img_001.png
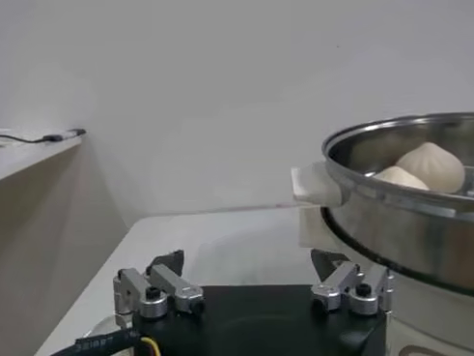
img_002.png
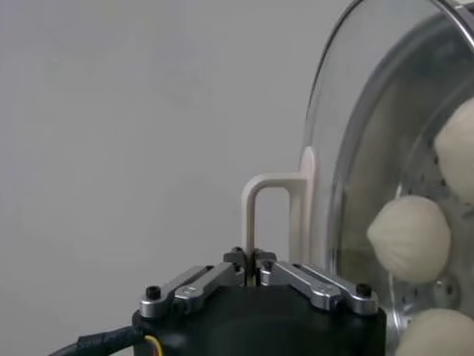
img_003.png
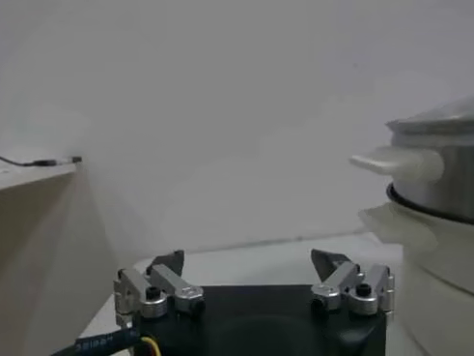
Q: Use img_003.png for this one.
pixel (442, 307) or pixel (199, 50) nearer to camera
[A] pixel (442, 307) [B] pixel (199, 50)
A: [A]
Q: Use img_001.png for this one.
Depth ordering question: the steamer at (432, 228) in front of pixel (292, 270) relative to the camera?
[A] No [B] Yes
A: [B]
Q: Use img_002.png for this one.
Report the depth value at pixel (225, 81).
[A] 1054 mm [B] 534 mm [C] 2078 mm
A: [B]
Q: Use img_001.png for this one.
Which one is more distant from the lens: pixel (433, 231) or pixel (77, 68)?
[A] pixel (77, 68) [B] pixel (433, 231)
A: [A]
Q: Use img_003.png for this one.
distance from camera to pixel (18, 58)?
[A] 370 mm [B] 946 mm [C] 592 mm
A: [C]
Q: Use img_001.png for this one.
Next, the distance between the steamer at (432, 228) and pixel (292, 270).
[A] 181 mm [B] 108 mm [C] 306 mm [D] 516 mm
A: [C]
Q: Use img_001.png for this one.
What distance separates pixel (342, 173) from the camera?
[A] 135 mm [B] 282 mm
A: [B]
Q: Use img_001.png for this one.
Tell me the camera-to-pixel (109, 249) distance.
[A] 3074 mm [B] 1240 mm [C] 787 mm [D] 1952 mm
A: [C]
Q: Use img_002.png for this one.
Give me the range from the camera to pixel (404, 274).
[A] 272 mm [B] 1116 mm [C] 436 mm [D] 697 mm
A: [A]
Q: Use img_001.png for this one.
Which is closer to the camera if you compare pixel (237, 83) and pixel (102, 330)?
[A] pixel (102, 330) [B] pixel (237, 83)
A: [A]
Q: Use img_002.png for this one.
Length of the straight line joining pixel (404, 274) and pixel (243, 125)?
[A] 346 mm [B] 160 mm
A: [A]
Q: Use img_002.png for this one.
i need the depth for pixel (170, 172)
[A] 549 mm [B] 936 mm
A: [A]
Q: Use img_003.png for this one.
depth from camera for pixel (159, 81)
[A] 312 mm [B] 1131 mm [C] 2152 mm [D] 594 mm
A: [D]
